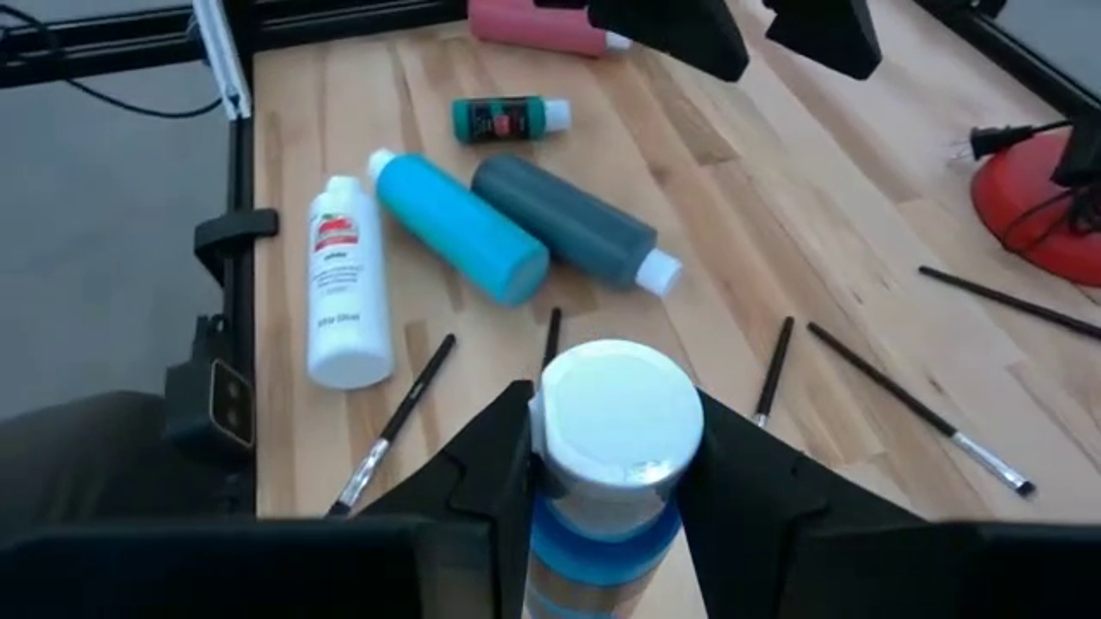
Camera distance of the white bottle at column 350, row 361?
about 32.6 centimeters
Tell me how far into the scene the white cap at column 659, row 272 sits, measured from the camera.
about 36.8 centimeters
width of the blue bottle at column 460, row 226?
about 4.7 centimeters
